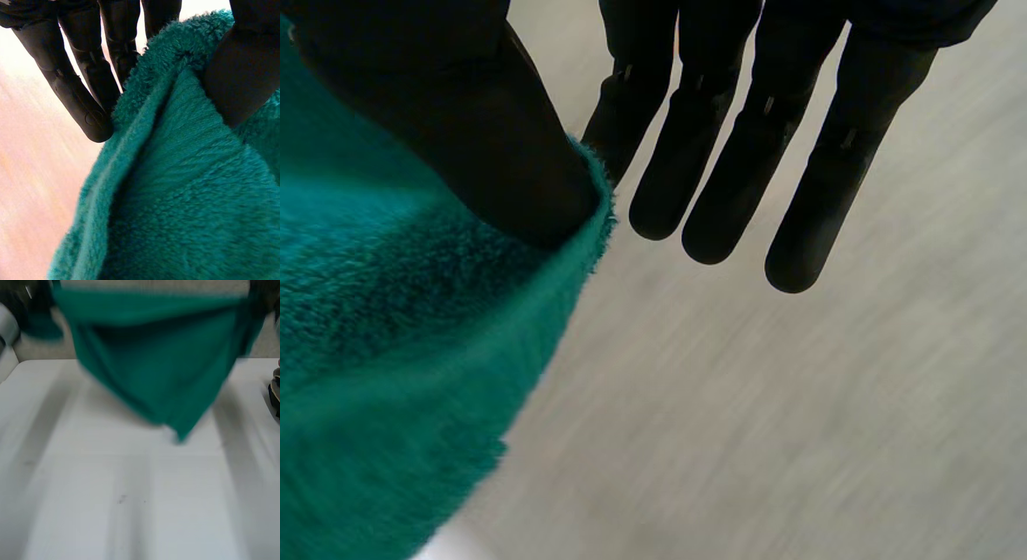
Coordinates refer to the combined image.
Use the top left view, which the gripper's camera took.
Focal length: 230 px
Along the camera's viewing axis, the spot at pixel (8, 167) is 490 millimeters out.
Relative to the camera, the spot at pixel (75, 180) sits at a depth of 506 millimeters.
In this image, the depth of the spot at pixel (70, 123) is roughly 529 millimeters.
The spot at pixel (16, 265) and the spot at pixel (0, 168) sit about 193 millimeters from each other.
